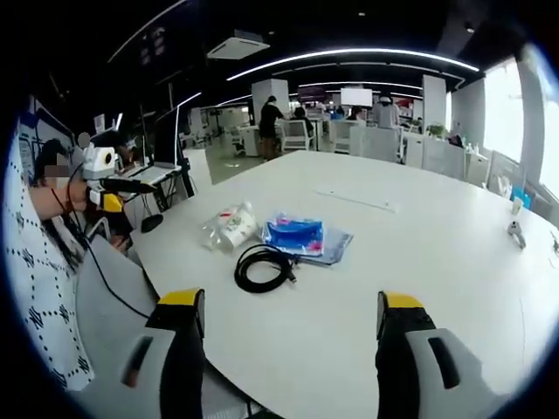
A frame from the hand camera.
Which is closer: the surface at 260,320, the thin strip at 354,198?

surface at 260,320

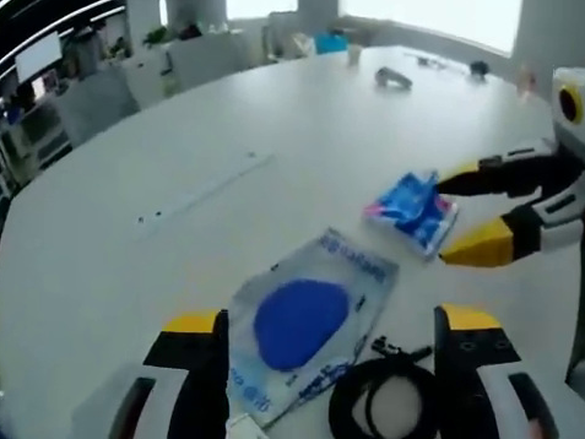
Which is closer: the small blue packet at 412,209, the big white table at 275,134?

small blue packet

